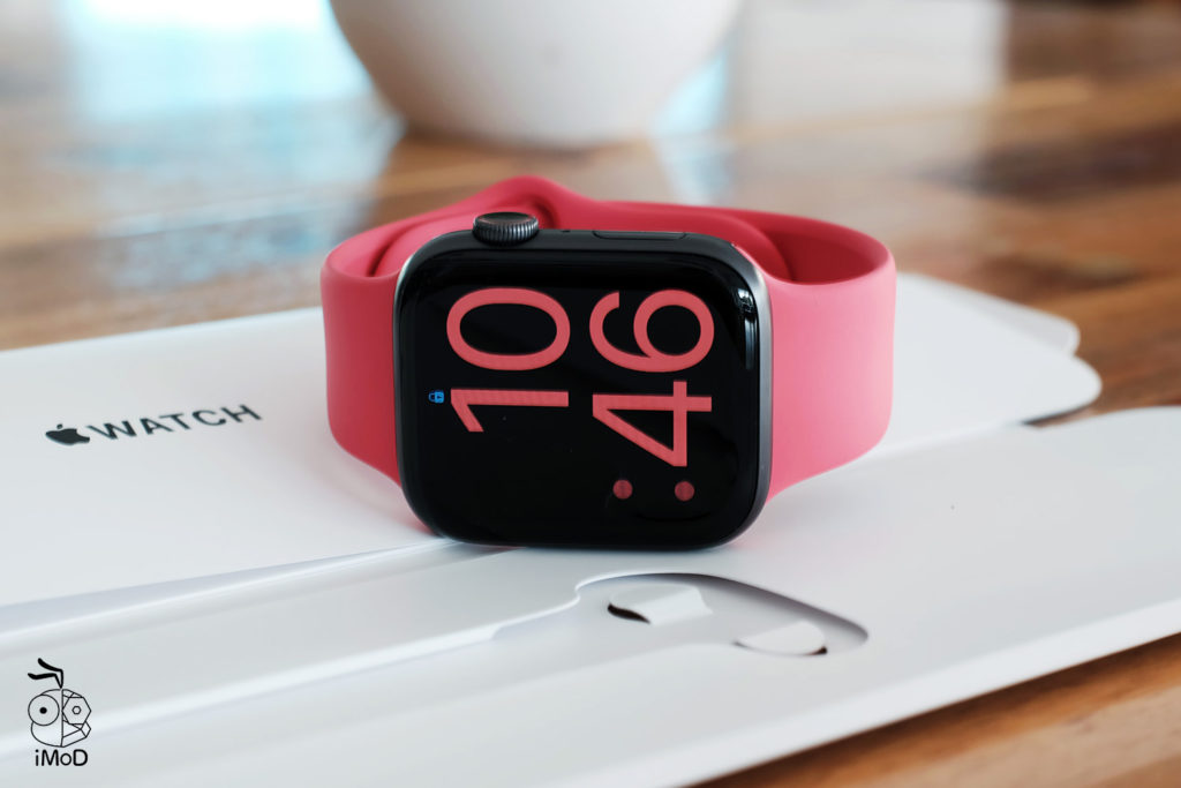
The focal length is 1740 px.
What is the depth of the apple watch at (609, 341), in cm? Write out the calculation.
Edge pixels: (325, 352), (894, 377)
Actual size ≈ 7.6 cm
Size in pixels = sqrt((894 - 325)^2 + (377 - 352)^2) = 570 px
Depth = focal length * actual size / size in pixels = 1740 * 7.6 / 570 = 23.2 cm
